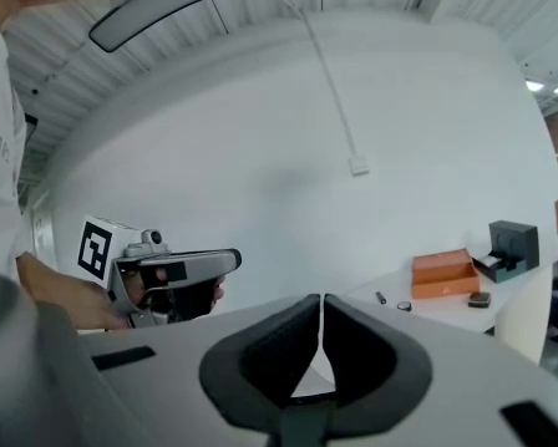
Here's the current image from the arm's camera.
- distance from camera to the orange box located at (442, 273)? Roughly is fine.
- 55 cm.
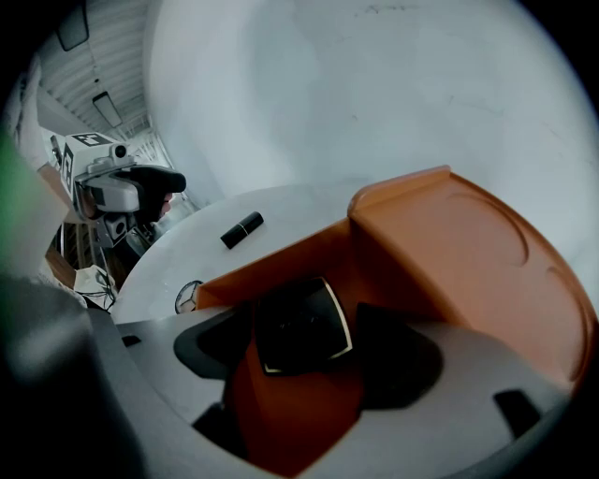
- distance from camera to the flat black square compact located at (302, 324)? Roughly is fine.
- 9 cm.
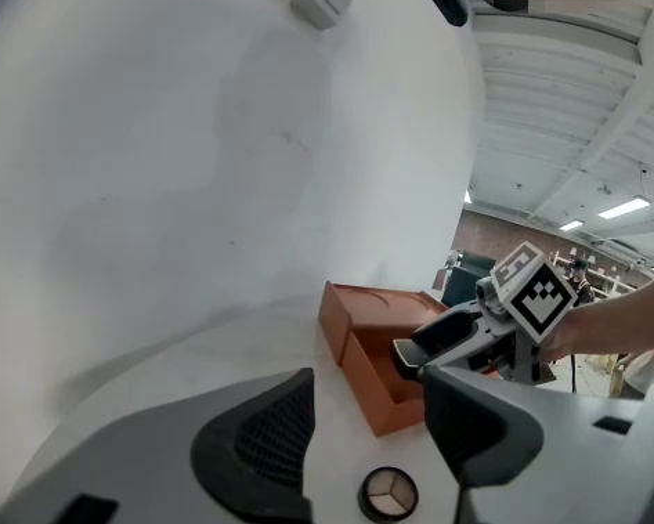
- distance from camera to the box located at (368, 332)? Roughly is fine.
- 28 cm.
